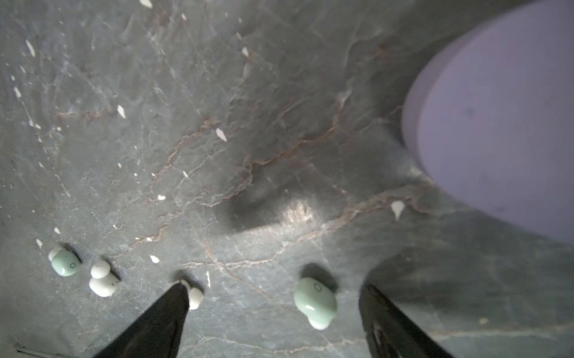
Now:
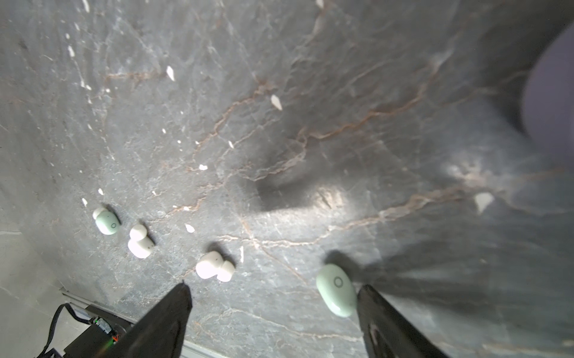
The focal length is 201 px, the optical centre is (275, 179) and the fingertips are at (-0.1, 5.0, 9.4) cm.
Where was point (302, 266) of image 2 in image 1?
[265, 283]
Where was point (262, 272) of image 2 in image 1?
[230, 294]
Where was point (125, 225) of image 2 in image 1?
[86, 263]
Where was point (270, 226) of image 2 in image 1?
[231, 248]
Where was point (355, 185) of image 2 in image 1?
[298, 203]
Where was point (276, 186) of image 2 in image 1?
[231, 209]
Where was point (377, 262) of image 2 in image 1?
[328, 271]
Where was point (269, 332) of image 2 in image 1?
[244, 355]
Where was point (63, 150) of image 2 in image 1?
[13, 190]
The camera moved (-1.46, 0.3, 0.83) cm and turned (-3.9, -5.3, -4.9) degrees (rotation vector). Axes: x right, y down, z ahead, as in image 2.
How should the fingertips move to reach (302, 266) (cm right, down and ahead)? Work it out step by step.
Same point in image 1: (265, 283)
Lens distortion: small
Without the rotation = (265, 283) rotated by (3.9, 5.3, 4.9) degrees = (276, 266)
Disparity in x = 276 − 302 = -26 px
Pixels from centre = 276 − 275 = 1 px
Depth = (focal length × move right − pixels from centre × move ahead) ÷ disparity = (201 × (-1.46) − 1 × 0.83) ÷ (-26) = (-293.46 − 0.83) ÷ (-26) = -294.29 ÷ (-26) = 11.3 cm
Right of the camera ≈ 1.5 cm
Down from the camera ≈ 4.6 cm
From the fingertips = (right, down, depth) − fingertips = (1.5, 4.6, 11.3) − (-0.1, 5.0, 9.4) = (1.6, -0.4, 1.9) cm
If I closed now, would that point be between the fingertips? no
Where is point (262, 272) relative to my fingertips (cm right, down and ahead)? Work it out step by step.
Same point in image 1: (230, 294)
Lens distortion: small
Without the rotation = (230, 294) rotated by (3.9, 5.3, 4.9) degrees = (242, 271)
Disparity in x = 242 − 262 = -20 px
Pixels from centre = 242 − 275 = -33 px
Depth = (focal length × move right − pixels from centre × move ahead) ÷ disparity = (201 × (-1.46) − (-33) × 0.83) ÷ (-20) = (-293.46 − (-27.39)) ÷ (-20) = -266.07 ÷ (-20) = 13.3 cm
Right of the camera ≈ -0.8 cm
Down from the camera ≈ 5.8 cm
From the fingertips = (right, down, depth) − fingertips = (-0.8, 5.8, 13.3) − (-0.1, 5.0, 9.4) = (-0.7, 0.8, 3.9) cm
If I closed now, would that point be between the fingertips? no
